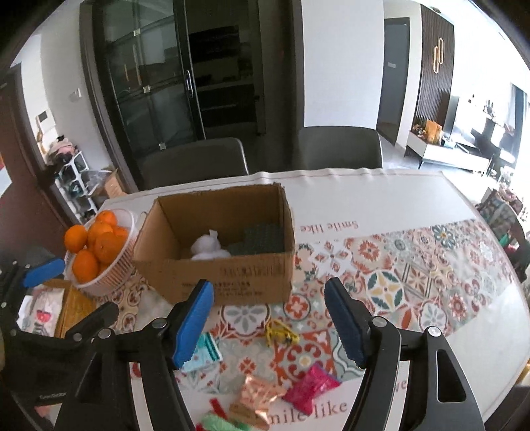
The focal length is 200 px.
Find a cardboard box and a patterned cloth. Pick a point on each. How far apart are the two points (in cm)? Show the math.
Cardboard box: pixel (177, 219), depth ≈ 37.4 cm
Patterned cloth: pixel (424, 277), depth ≈ 34.6 cm
Difference across the image ≈ 53.9 cm
Depth difference = 37.4 - 34.6 = 2.8 cm
Distance = √(difference across the image² + depth difference²) = √(53.9² + 2.8²) = 54.0 cm
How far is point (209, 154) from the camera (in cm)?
61.1
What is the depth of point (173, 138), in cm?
136.4
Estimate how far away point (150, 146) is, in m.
1.376
